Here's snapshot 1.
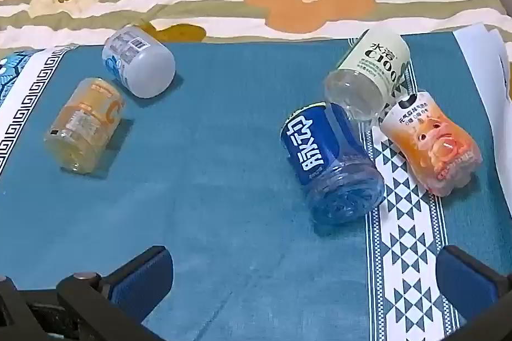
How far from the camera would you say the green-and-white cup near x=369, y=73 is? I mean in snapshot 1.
36.9 centimetres.
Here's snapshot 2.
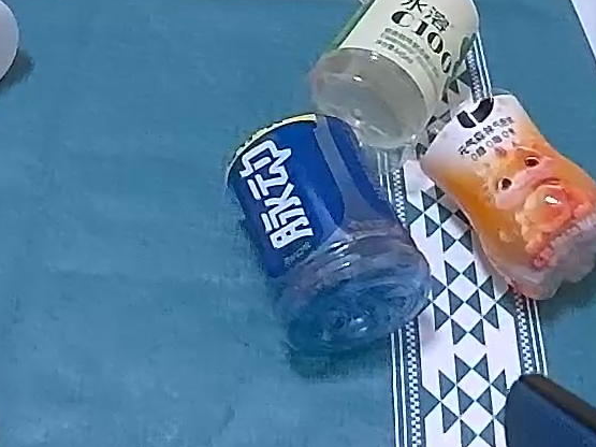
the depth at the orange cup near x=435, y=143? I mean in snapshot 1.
32.5 centimetres.
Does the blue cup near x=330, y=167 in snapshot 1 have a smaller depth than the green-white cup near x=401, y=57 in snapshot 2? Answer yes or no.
Yes.
